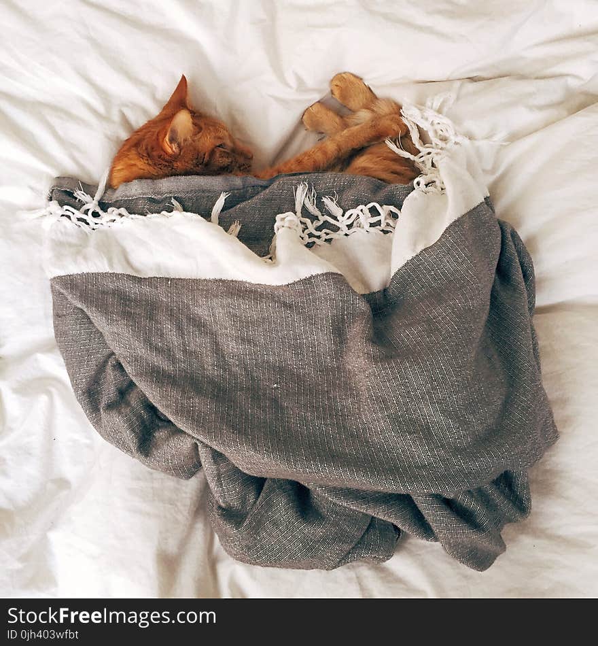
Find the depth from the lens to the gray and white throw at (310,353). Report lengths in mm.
The camera is 735 mm from the gray and white throw at (310,353).
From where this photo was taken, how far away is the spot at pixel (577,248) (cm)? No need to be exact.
That's 80 cm.
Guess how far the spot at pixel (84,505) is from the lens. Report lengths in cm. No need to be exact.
Its depth is about 76 cm.
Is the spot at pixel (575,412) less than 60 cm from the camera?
no
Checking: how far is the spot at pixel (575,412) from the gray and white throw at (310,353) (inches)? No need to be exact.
~9 in
